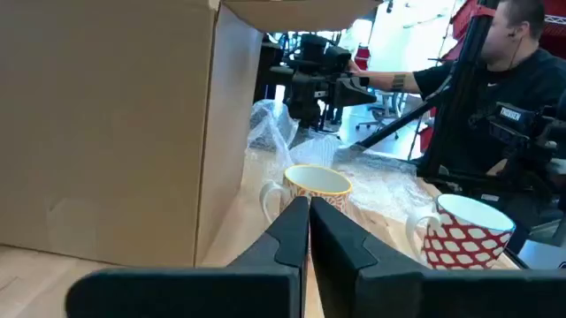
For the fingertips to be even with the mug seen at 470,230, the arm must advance 194 millimeters.
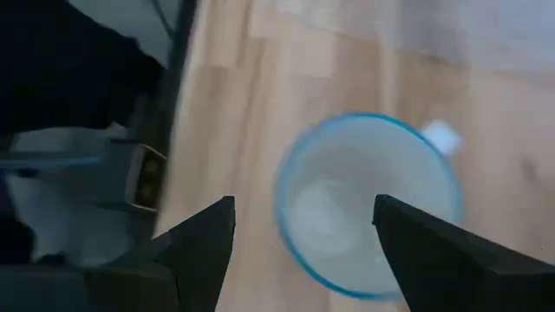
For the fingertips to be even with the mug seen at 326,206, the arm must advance 102 millimeters.
